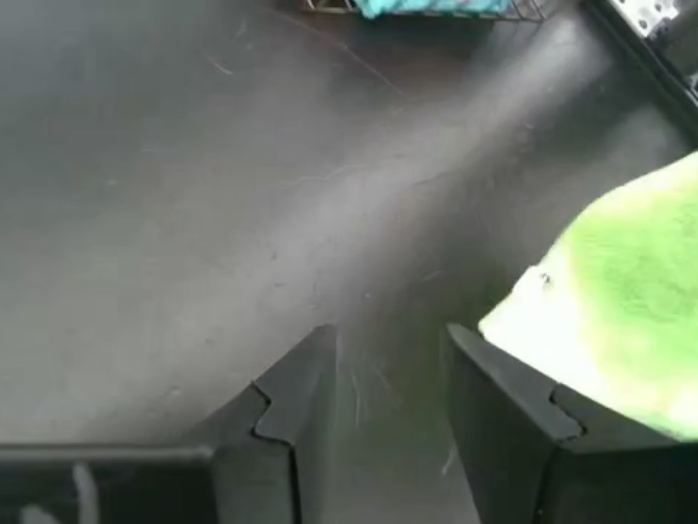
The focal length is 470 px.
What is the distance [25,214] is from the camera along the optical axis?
0.602 ft

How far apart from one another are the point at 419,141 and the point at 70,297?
0.673 feet

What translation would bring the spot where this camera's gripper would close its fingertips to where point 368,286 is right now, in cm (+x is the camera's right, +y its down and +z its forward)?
(0.0, -0.8, 12.8)

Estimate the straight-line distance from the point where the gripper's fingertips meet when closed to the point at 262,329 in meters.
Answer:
0.11

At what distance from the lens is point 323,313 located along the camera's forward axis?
222mm

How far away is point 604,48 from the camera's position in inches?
17.02

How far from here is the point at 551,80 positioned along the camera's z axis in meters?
0.38

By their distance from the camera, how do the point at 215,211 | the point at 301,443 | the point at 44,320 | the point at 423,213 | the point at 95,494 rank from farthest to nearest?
the point at 423,213, the point at 215,211, the point at 44,320, the point at 301,443, the point at 95,494

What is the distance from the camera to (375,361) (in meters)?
0.22

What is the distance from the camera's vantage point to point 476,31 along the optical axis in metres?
0.36

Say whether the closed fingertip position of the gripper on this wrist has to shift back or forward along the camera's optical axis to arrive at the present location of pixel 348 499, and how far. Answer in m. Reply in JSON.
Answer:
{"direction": "forward", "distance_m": 0.086}

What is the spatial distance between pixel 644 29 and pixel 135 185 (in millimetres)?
490

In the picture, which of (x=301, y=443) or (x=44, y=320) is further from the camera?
(x=44, y=320)

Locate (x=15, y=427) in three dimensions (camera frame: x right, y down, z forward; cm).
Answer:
(-11.4, 5.6, 15.8)

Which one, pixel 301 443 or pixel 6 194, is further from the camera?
pixel 6 194

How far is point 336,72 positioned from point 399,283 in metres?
0.13

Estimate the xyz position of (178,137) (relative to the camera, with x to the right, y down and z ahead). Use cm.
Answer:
(-8.1, -5.9, 22.2)

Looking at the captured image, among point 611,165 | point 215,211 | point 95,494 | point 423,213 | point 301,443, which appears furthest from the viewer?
point 611,165

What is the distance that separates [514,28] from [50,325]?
1.258ft

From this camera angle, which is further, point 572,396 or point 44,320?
point 44,320

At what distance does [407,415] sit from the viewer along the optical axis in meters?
0.22

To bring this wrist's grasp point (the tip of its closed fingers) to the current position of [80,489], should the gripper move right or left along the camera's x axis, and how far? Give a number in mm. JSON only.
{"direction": "left", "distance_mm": 30}

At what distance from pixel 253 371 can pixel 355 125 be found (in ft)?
0.50

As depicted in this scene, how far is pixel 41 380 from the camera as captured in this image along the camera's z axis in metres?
0.17

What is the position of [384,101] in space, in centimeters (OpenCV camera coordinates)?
(2.2, -9.8, 28.8)

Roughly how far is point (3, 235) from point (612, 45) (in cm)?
50.2

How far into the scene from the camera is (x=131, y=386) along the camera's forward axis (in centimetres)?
17.8
